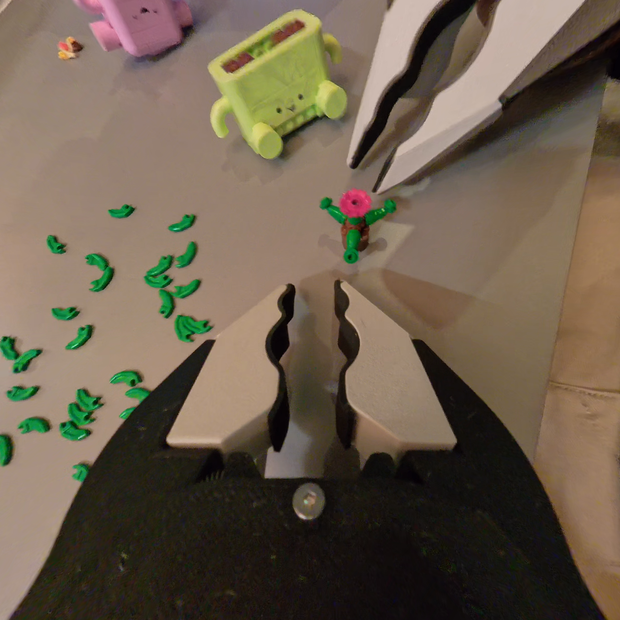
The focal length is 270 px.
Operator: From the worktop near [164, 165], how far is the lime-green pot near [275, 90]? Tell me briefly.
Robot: Just about 3.9 inches.
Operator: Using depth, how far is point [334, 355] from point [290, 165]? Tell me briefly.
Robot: It comes to 5.2 inches.
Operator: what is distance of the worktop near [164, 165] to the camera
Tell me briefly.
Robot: 8.1 inches from the camera.
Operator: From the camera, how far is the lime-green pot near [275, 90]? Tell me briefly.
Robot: The camera is 6.4 inches from the lime-green pot near [275, 90].
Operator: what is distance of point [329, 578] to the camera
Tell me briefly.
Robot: About 1.6 inches.
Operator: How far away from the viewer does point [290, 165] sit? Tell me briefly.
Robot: It's roughly 7.4 inches from the lens.
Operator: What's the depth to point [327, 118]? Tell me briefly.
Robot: Looks like 7.6 inches.
